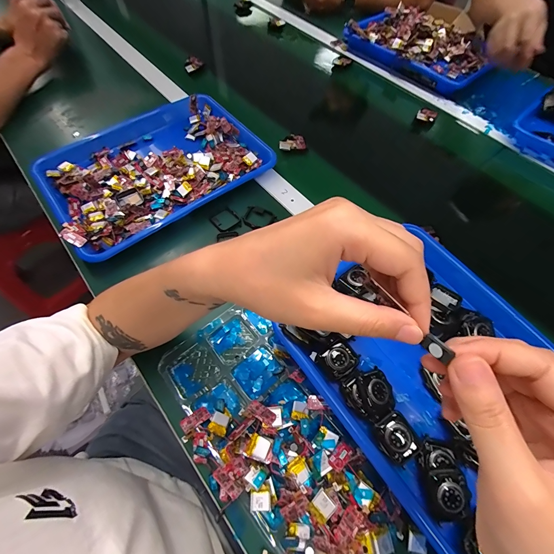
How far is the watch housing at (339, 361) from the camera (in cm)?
31.9
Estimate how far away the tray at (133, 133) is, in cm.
48.2
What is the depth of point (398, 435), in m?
0.276
